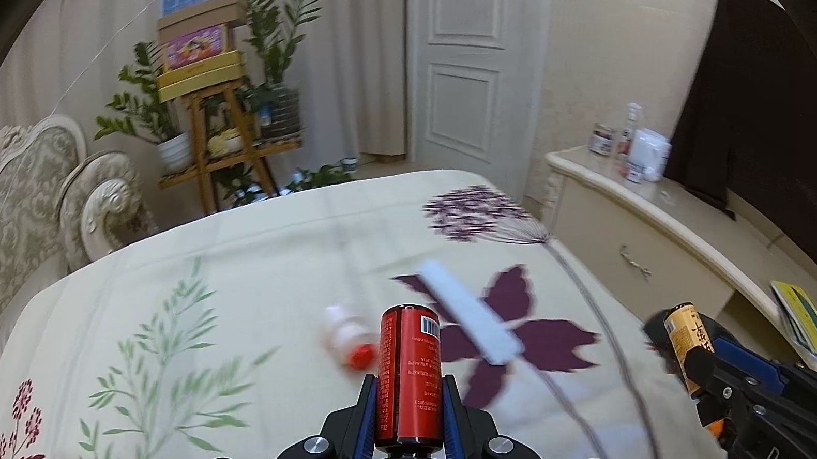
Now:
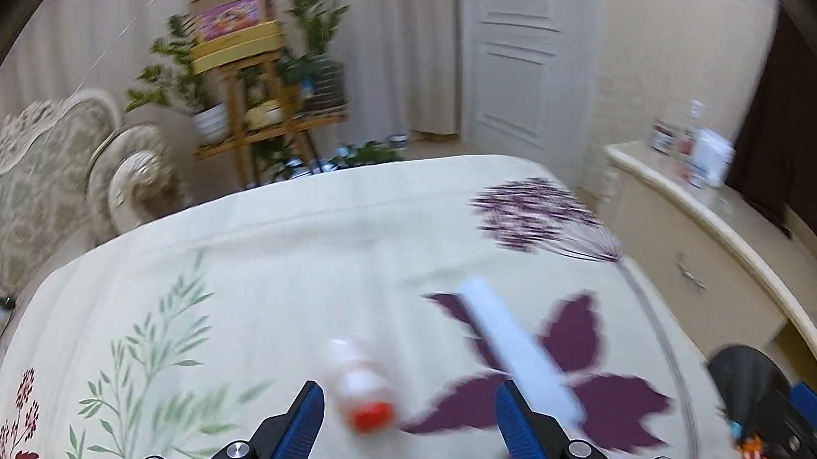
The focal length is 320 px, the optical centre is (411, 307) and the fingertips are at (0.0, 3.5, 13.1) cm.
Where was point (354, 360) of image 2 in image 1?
[347, 316]
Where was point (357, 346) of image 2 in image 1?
[346, 308]
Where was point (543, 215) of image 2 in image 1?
[481, 214]
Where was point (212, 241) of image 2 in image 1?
[207, 251]
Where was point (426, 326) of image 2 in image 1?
[395, 298]
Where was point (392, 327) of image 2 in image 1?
[368, 301]
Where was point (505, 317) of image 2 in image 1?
[456, 287]
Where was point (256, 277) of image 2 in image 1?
[251, 276]
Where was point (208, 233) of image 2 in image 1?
[201, 245]
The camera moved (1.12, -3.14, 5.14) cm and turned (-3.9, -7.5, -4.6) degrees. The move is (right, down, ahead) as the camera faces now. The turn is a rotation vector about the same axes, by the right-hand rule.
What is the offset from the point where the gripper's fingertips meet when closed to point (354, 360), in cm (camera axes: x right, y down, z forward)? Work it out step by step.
Match in image 1: (347, 316)
Lens distortion: small
Corrected for the turn = (347, 316) rotated by (3.9, 7.5, 4.6) degrees = (390, 291)
Shift in y = 291 − 360 = -69 px
Pixels from centre = 291 − 307 = -16 px
Depth = (focal length × move down − pixels from centre × move ahead) / shift = (320 × (-3.14) − (-16) × 5.14) / (-69) = (-1004.8 − (-82.24)) / (-69) = -922.56 / (-69) = 13.4 cm
Right of the camera = (x − centre x) × depth / focal length = (354 − 411) × 13.4 / 320 = -2.4 cm
Down from the camera = (y − centre y) × depth / focal length = (360 − 307) × 13.4 / 320 = 2.2 cm
From the fingertips = (right, down, depth) − fingertips = (-2.4, 2.2, 13.4) − (0.0, 3.5, 13.1) = (-2.4, -1.3, 0.3) cm
If I closed now, would that point be between the fingertips? maybe
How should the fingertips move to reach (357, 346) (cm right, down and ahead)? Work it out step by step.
Match in image 1: (346, 308)
Lens distortion: small
Corrected for the turn = (346, 308) rotated by (3.9, 7.5, 4.6) degrees = (390, 283)
Shift in y = 283 − 346 = -63 px
Pixels from centre = 283 − 307 = -24 px
Depth = (focal length × move down − pixels from centre × move ahead) / shift = (320 × (-3.14) − (-24) × 5.14) / (-63) = (-1004.8 − (-123.36)) / (-63) = -881.44 / (-63) = 14.0 cm
Right of the camera = (x − centre x) × depth / focal length = (357 − 411) × 14.0 / 320 = -2.4 cm
Down from the camera = (y − centre y) × depth / focal length = (346 − 307) × 14.0 / 320 = 1.7 cm
From the fingertips = (right, down, depth) − fingertips = (-2.4, 1.7, 14.0) − (0.0, 3.5, 13.1) = (-2.4, -1.8, 0.9) cm
If I closed now, would that point be between the fingertips? maybe
